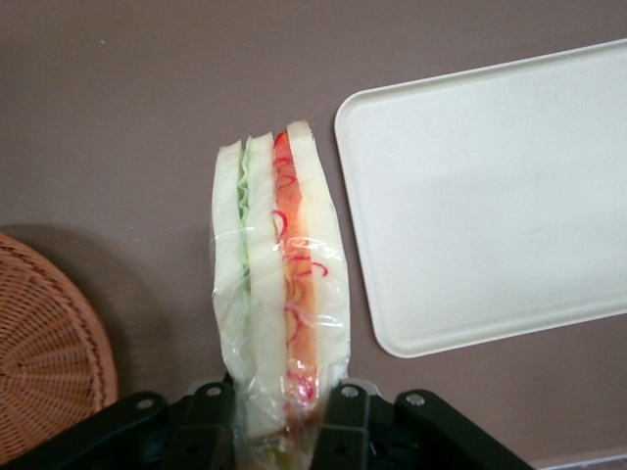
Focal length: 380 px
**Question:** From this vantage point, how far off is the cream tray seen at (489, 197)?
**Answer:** 38.1cm.

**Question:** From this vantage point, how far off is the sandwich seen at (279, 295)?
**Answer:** 12.6cm.

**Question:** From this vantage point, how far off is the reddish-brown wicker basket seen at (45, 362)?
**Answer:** 36.6cm.

